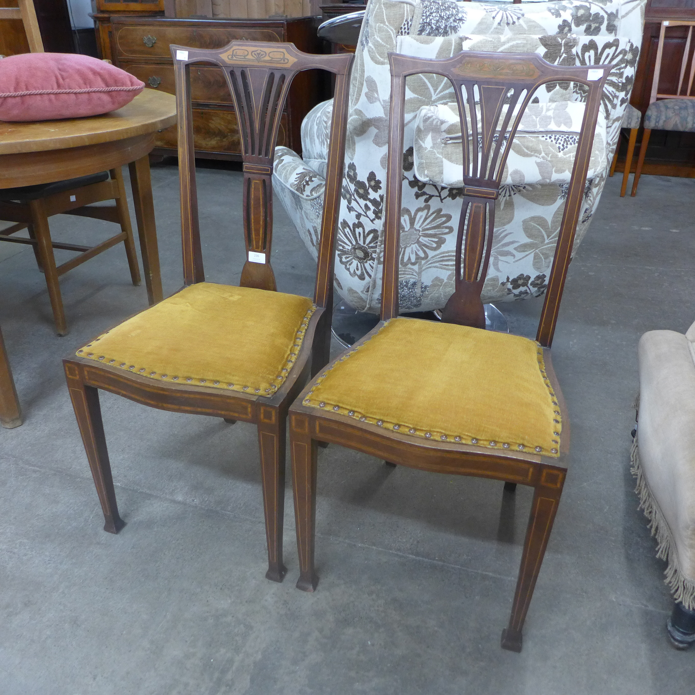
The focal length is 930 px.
- camera to the wooden cabinet at 208,81 longer than camera to point 532,217?
Options: Yes | No
- Yes
- Need the closer of point 628,271 and point 216,485 to the camera.
Options: point 628,271 | point 216,485
- point 216,485
- Tell me the distance between the camera and point 372,407.
Options: 1.38 metres | 2.04 metres
- 1.38 metres
